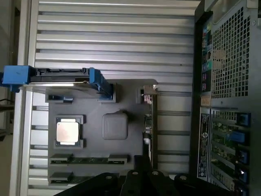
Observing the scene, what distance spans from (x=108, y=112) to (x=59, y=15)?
23.1cm

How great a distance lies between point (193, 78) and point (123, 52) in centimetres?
14.9

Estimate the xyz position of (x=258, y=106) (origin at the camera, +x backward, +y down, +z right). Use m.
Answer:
(-0.162, 0.007, 0.131)

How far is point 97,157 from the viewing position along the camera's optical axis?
0.319m

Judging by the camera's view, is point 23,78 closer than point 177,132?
Yes

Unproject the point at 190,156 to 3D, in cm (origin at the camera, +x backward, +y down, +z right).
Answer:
(-30.5, 10.8, 11.5)

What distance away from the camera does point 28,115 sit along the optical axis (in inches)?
12.94

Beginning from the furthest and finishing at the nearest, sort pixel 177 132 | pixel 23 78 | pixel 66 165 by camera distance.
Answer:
pixel 177 132 → pixel 66 165 → pixel 23 78

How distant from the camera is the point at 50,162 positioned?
0.293m

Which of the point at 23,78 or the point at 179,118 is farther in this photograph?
the point at 179,118

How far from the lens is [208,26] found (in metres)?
0.283

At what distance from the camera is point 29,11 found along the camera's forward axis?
0.346 meters

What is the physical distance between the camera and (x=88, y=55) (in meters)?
0.333

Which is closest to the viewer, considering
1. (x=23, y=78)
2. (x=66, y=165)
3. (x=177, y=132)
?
(x=23, y=78)

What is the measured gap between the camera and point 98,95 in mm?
270

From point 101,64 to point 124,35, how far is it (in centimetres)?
7.7

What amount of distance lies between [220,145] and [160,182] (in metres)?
0.256

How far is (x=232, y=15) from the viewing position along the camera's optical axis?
0.215 meters

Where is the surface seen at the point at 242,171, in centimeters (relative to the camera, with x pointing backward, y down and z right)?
(-17.8, 8.0, 12.6)

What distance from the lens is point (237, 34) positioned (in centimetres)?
20.3

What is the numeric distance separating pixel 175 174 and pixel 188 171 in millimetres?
26

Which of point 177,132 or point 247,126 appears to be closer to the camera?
point 247,126

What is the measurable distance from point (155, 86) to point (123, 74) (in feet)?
0.473
